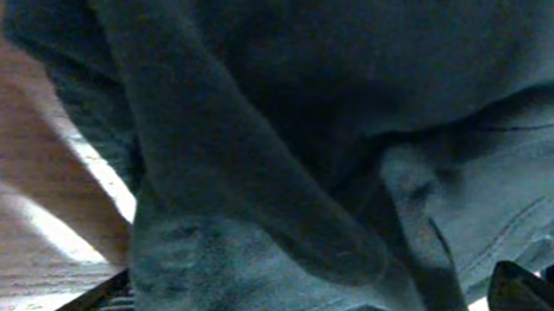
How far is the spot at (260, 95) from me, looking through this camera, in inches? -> about 3.6 inches
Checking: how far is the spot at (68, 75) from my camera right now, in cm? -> about 7.4 centimetres
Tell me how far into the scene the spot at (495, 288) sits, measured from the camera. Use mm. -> about 89 millimetres
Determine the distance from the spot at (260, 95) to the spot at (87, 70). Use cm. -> about 3.5 centimetres
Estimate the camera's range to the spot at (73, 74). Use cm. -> about 7.5 centimetres
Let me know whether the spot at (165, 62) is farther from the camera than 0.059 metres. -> yes
